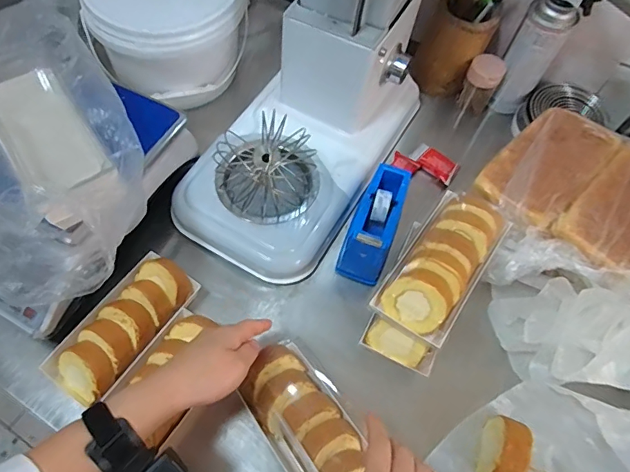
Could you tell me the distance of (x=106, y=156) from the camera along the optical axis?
47.4cm

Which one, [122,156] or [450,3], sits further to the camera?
[450,3]

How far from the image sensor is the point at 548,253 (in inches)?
22.66

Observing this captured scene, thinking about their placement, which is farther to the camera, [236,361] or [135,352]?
[135,352]

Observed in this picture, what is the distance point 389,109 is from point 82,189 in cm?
45.8

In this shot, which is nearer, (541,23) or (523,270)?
(523,270)

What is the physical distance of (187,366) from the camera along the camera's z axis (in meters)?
0.395

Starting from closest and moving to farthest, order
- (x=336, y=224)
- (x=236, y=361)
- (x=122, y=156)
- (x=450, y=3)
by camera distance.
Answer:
(x=236, y=361)
(x=122, y=156)
(x=336, y=224)
(x=450, y=3)

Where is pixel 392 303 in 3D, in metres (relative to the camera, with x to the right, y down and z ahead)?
(0.081, 0.074, 0.523)

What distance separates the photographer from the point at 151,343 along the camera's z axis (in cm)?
52.6

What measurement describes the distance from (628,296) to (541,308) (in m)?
0.090

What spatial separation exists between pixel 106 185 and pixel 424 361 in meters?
0.402

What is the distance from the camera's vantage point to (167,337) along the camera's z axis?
0.533m

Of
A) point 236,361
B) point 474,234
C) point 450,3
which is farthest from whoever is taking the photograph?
point 450,3

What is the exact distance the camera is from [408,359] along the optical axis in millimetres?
549

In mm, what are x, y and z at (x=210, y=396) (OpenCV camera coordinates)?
(-90, 137, 388)

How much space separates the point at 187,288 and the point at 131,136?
19.1 cm

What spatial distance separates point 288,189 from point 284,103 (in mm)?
163

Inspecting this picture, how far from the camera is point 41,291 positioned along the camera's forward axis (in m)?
0.447

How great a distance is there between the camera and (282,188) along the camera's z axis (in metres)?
0.633

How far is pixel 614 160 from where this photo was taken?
2.107ft

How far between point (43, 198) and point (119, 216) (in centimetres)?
7.4

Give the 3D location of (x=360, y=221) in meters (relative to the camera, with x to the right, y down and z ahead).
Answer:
(0.054, -0.017, 0.602)
